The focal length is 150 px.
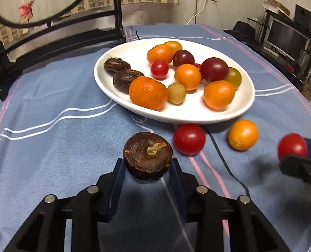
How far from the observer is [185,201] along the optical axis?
7.4 centimetres

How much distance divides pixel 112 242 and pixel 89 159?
0.282 feet

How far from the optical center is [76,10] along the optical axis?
52.1 cm

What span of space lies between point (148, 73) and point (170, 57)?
0.047m

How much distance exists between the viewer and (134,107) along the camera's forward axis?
13.7 centimetres

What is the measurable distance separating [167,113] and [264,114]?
170mm

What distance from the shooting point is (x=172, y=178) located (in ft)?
0.370

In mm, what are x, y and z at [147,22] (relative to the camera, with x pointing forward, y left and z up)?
(861, 43, 752)

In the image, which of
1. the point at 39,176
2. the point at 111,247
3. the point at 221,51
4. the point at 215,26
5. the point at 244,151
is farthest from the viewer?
the point at 215,26

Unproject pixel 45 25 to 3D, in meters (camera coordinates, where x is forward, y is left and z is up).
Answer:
(0.215, 0.263, 0.251)

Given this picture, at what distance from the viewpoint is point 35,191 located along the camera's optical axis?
0.103m

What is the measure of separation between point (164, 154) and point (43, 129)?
0.538 feet

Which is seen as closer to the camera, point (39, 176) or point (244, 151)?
point (39, 176)

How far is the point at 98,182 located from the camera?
88 millimetres

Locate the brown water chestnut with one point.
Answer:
[148,155]

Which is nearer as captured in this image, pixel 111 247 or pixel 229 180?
pixel 111 247

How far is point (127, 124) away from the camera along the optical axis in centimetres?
16.6

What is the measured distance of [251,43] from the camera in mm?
797
